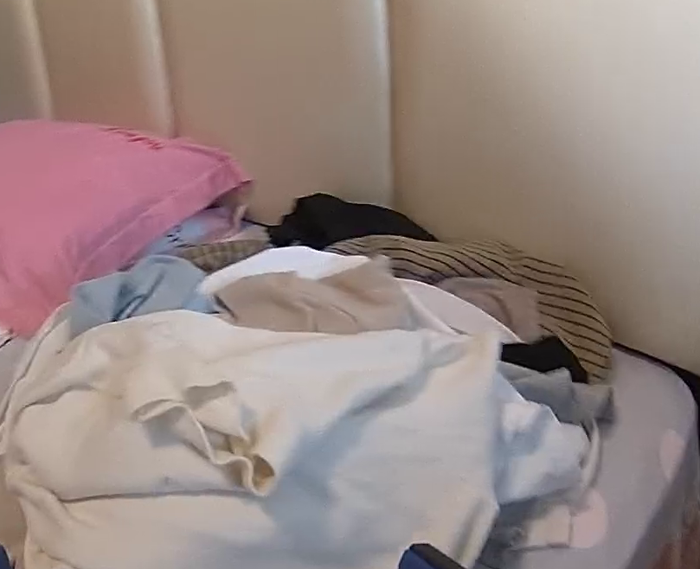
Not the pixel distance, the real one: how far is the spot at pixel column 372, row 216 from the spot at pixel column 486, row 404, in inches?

17.9 inches.

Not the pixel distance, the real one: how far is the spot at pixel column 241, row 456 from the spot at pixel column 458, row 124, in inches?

21.7 inches.

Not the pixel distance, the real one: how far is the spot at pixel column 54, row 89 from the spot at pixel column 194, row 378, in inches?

48.7 inches.

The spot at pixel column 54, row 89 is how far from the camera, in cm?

134.4 centimeters.

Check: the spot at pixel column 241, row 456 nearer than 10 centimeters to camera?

No.

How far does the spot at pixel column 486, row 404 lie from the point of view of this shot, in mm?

446 millimeters.

